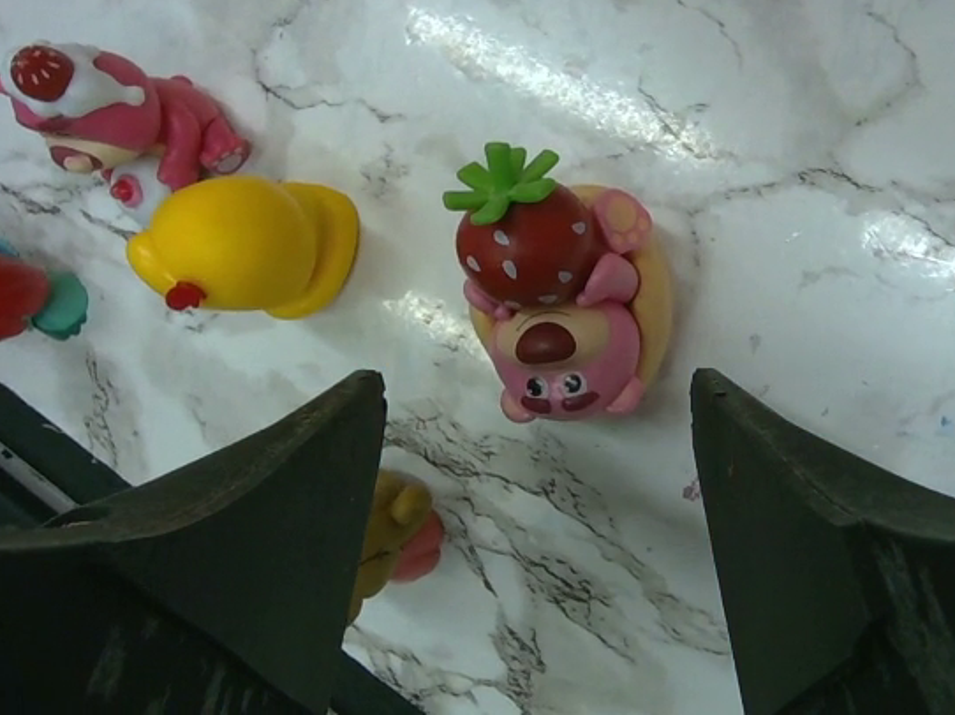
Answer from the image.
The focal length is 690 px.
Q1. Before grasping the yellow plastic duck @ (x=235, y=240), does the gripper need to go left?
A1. yes

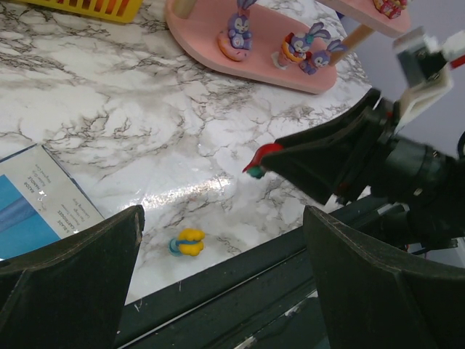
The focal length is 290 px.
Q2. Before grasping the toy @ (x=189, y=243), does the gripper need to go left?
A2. yes

